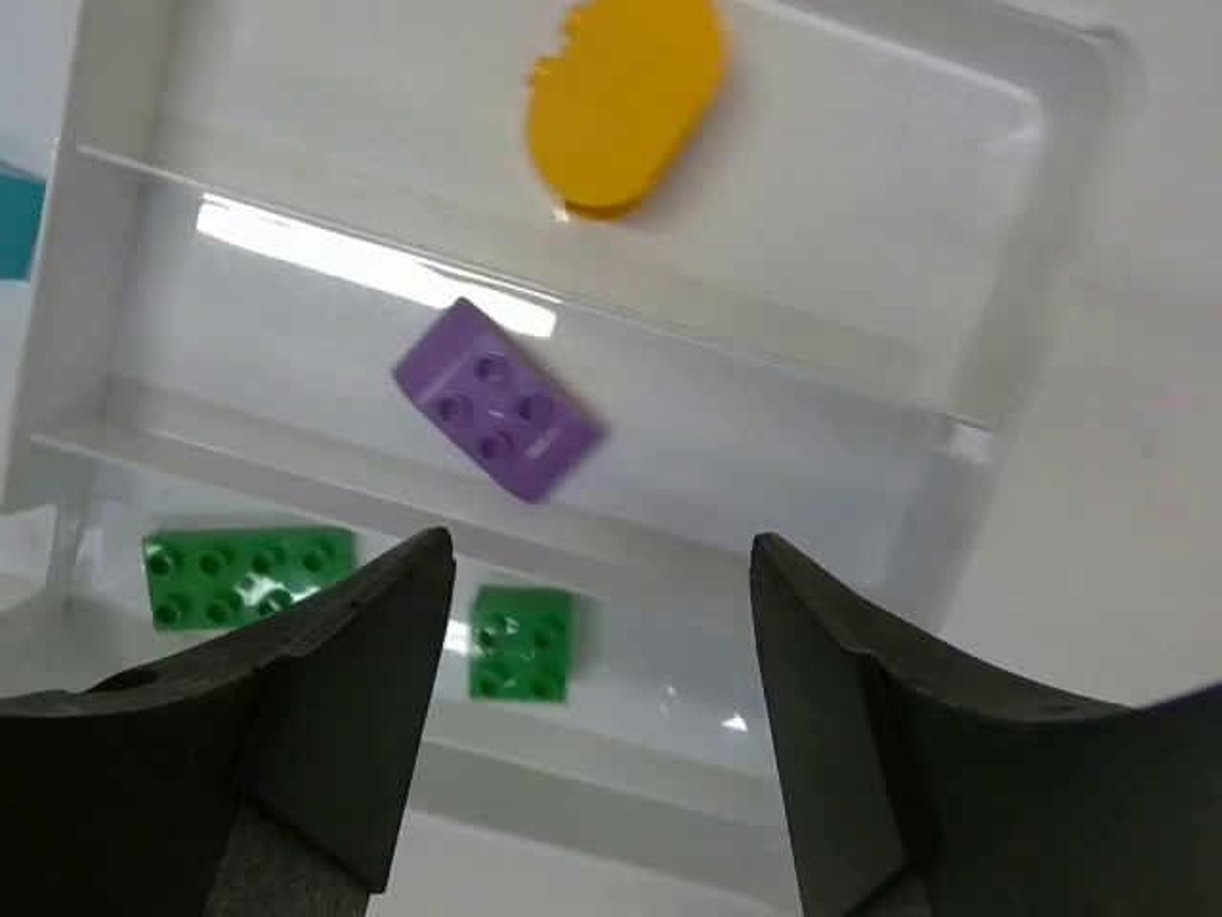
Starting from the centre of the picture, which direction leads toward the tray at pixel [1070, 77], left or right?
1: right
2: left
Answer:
1
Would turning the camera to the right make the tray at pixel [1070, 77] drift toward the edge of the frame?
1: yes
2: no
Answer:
2
